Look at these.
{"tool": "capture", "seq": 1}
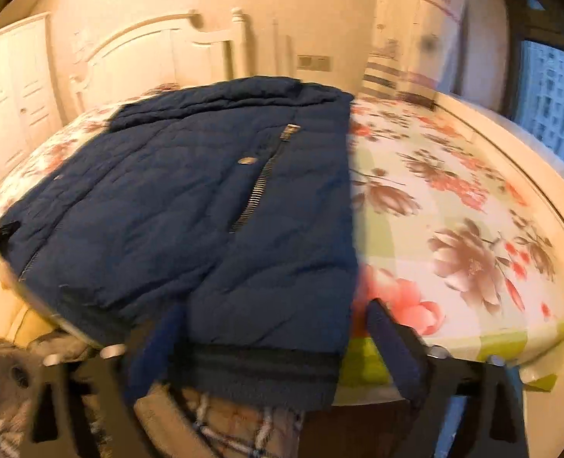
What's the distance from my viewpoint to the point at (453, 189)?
It's about 19.1cm away.
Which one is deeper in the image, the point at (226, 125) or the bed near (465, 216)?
I'd go with the point at (226, 125).
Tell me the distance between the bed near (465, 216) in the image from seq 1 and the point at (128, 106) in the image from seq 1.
They're about 62.4cm apart.
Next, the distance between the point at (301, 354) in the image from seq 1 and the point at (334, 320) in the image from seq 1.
Around 2.0cm.
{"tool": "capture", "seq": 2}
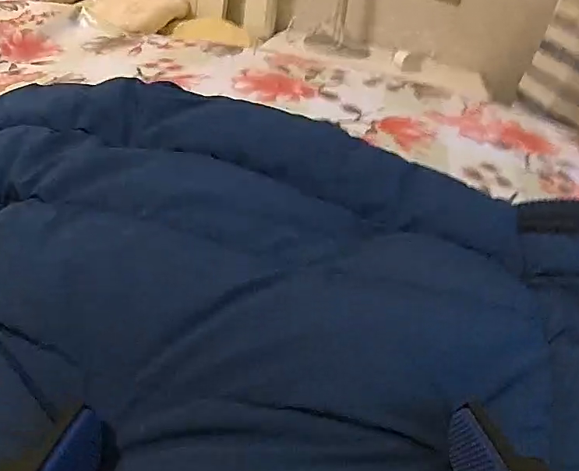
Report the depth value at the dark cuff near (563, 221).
Roughly 18.3cm from the viewpoint.
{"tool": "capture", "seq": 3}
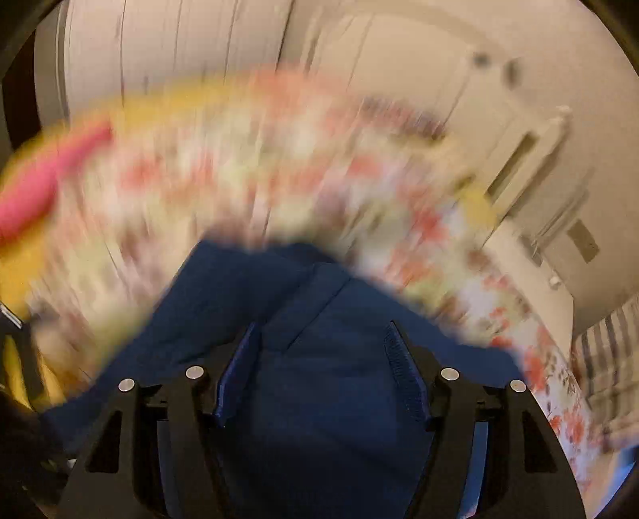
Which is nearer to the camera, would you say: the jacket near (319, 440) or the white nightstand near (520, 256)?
The jacket is in front.
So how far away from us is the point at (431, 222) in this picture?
Depth: 33.9cm.
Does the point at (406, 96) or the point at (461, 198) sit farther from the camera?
The point at (406, 96), by depth.
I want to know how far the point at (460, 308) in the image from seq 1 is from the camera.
The camera is 10.3cm from the point at (460, 308) in the image from seq 1.
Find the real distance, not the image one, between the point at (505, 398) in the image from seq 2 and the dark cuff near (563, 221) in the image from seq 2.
approx 10.4cm
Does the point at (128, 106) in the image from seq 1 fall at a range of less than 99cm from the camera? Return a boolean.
True
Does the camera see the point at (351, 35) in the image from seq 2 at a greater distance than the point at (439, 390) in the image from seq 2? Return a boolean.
True
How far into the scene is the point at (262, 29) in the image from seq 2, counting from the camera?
I'd estimate 111.3cm.
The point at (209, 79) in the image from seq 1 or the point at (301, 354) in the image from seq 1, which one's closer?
The point at (301, 354) in the image from seq 1 is nearer the lens.
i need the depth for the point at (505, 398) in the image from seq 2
About 11.4cm.
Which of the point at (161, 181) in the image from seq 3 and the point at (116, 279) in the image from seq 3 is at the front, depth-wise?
The point at (116, 279) in the image from seq 3.
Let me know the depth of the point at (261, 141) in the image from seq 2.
Estimated at 18.5cm.
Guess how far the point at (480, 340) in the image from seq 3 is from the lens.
Around 23.4cm.
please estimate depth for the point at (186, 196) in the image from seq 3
Maybe 20.4cm.
